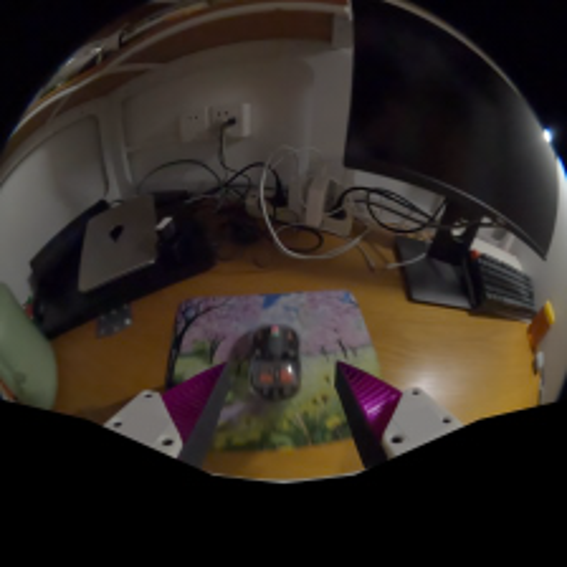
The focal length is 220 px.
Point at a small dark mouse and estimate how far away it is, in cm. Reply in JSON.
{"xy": [274, 358], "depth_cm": 21.6}
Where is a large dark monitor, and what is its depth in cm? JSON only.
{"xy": [408, 122], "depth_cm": 17.4}
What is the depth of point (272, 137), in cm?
43.6
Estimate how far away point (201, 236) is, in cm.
38.5
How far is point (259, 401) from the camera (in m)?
0.219
